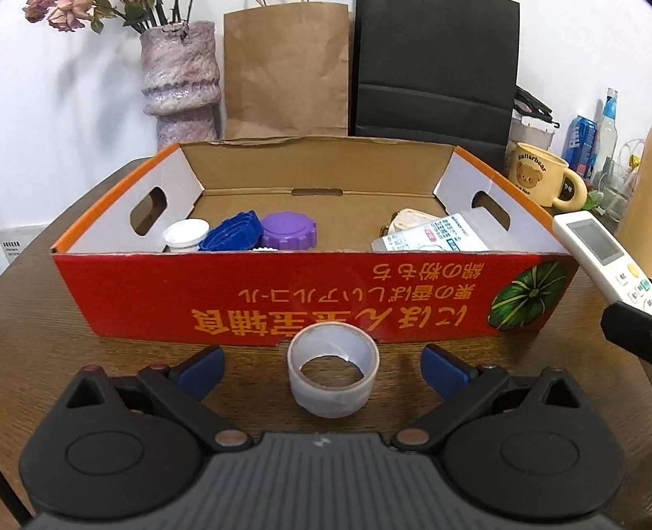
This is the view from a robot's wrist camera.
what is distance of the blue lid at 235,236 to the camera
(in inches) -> Close to 8.5 in.
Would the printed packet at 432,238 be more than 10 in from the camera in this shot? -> nope
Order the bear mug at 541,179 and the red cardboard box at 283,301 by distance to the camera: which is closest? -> The closer one is the red cardboard box.
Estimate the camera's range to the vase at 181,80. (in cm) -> The camera is 35.9 cm from the vase at 181,80.
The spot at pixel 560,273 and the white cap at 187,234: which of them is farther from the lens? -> I'd go with the white cap at 187,234.
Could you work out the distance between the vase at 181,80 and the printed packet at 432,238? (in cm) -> Roughly 41.5 cm in a straight line.
